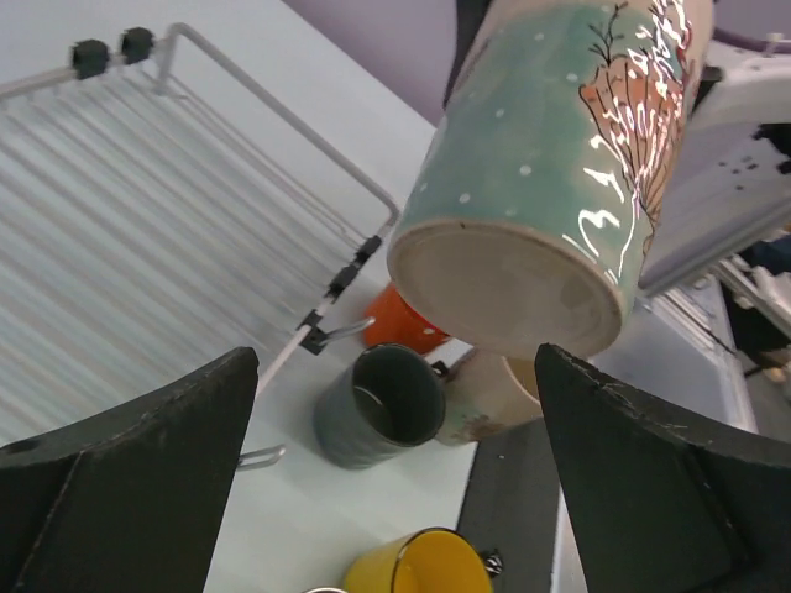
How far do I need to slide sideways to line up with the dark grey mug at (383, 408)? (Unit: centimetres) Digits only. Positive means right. -1.3
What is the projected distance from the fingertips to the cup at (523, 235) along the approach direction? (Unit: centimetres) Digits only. 1.0
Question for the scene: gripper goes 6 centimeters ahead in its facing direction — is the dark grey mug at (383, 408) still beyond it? Yes.
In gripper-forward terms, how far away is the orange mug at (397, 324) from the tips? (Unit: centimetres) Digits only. 20.0
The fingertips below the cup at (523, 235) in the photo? Yes.
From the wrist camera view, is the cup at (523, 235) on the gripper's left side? No.
